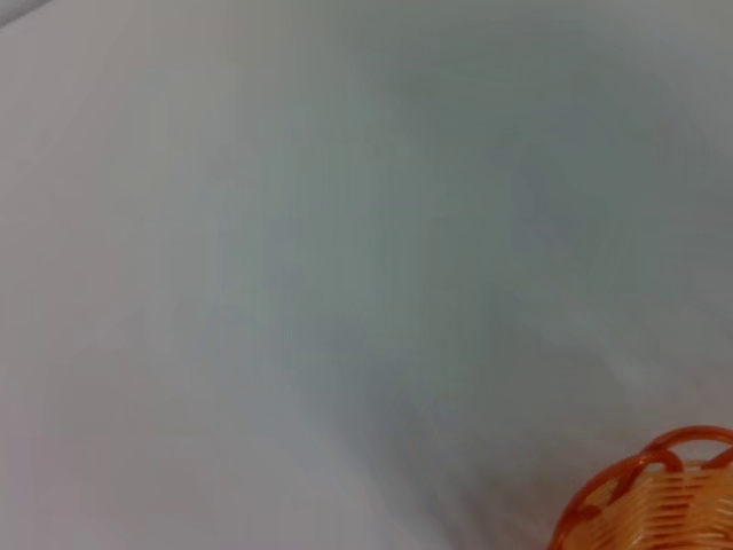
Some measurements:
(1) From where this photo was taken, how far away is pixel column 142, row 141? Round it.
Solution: About 25 cm from the camera.
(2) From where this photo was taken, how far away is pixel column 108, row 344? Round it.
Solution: About 23 cm from the camera.
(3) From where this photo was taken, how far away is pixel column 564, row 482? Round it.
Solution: About 22 cm from the camera.
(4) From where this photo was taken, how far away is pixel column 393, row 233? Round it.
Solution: About 24 cm from the camera.
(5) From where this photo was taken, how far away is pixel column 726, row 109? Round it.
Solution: About 27 cm from the camera.
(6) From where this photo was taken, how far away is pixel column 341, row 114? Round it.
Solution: About 26 cm from the camera.
